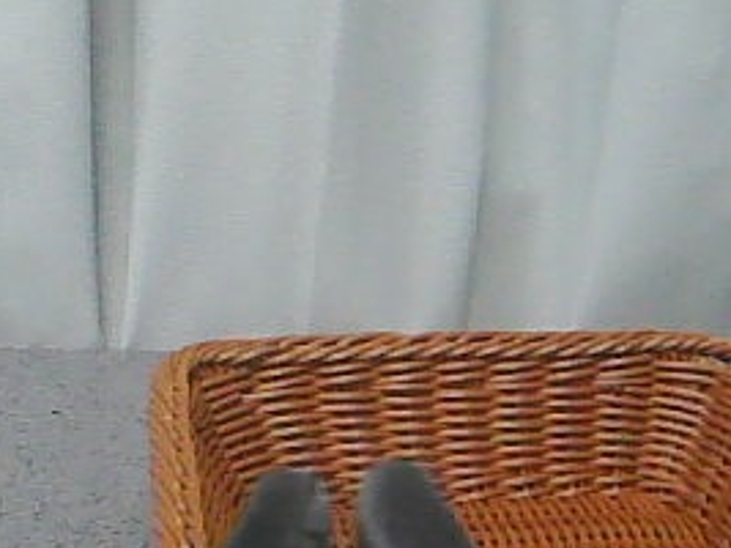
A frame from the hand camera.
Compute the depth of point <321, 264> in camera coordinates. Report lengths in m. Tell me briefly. About 0.653 metres from the camera.
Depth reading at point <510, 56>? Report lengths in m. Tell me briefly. Maybe 0.652 metres.
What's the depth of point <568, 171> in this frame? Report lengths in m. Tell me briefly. 0.670 metres or so.
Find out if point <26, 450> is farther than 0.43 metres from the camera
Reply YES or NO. YES
